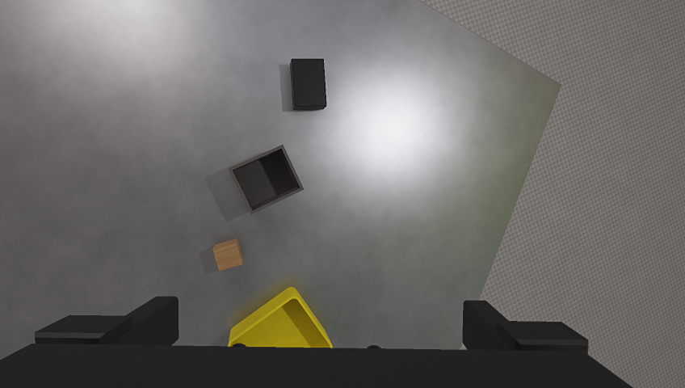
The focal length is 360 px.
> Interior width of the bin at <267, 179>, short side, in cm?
5.3
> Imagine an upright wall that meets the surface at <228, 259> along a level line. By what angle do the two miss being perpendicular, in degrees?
0
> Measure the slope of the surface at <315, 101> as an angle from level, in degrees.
1
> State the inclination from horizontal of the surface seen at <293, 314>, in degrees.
0
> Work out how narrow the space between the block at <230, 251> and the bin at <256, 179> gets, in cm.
4.0
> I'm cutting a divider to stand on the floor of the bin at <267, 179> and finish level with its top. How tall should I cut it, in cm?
4.6
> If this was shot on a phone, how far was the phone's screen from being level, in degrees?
14
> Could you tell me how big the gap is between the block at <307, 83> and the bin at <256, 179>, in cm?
5.3
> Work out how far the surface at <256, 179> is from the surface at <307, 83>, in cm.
14.0
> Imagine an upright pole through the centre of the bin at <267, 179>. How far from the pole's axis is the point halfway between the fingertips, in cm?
5.2
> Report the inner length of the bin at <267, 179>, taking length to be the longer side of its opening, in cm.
6.3
